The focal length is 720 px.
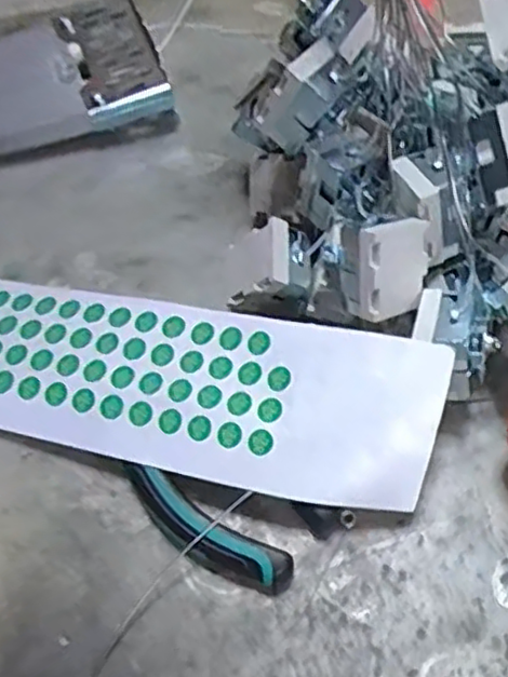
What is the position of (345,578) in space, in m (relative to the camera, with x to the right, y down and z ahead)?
(0.037, 0.096, 0.281)

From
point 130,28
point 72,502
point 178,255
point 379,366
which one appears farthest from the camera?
point 130,28

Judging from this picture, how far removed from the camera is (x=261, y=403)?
0.284 m

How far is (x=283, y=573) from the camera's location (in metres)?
0.270

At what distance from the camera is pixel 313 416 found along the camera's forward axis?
278 mm

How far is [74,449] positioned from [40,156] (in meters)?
0.167

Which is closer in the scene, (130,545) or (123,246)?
(130,545)

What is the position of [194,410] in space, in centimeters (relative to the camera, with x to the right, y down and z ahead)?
(-2.2, 2.9, 29.1)

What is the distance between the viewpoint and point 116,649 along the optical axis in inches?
10.73

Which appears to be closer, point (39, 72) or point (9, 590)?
point (9, 590)

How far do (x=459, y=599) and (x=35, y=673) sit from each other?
0.529 feet

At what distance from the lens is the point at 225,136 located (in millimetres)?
400

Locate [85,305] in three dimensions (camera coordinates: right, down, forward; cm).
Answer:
(-7.2, -1.4, 33.4)

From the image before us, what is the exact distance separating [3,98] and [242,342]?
19.5 centimetres

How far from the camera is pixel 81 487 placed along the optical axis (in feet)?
1.004

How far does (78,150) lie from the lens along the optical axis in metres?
0.399

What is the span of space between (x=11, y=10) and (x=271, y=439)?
1.058 ft

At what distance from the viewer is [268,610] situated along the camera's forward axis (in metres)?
0.277

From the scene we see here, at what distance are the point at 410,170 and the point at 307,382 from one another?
97 mm

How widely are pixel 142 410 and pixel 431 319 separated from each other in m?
0.122

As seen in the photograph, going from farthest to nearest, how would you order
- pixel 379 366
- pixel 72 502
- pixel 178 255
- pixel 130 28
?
pixel 130 28 → pixel 178 255 → pixel 72 502 → pixel 379 366

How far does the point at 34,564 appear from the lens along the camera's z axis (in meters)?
0.291

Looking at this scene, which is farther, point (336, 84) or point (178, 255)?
point (178, 255)
